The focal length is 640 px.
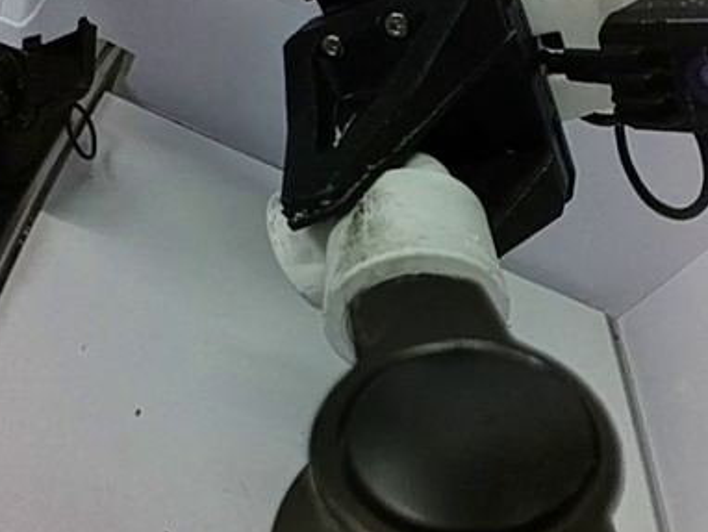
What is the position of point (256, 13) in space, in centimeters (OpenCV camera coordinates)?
(-9.6, -23.7, 57.0)

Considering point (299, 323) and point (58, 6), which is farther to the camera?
point (299, 323)

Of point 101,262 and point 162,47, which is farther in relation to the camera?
point 162,47

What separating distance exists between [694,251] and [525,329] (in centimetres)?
28.6

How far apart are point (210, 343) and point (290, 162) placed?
1.270ft

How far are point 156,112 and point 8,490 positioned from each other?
428 millimetres

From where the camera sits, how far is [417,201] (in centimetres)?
12.8

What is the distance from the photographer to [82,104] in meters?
0.569

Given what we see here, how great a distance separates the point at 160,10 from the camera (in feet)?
1.874

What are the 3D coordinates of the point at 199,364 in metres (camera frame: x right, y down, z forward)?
(-0.123, 0.078, 0.494)

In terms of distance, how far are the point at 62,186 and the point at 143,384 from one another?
192mm

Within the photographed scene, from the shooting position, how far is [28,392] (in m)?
0.406

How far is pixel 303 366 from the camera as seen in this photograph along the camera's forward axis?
1.790 ft

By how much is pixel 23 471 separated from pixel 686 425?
0.739 m

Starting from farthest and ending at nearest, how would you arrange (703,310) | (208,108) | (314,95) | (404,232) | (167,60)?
(703,310) > (208,108) > (167,60) > (314,95) > (404,232)

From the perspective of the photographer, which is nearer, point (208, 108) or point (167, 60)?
point (167, 60)

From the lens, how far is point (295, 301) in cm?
58.6

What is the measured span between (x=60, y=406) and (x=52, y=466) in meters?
0.044

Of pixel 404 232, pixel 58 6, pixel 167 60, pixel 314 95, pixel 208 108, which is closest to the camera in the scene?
pixel 404 232

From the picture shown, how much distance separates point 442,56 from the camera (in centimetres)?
14.9

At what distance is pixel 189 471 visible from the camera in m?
0.436

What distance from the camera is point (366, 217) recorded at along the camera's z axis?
12.8cm

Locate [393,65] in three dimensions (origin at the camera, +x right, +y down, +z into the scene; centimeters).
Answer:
(1.0, -5.4, 16.7)
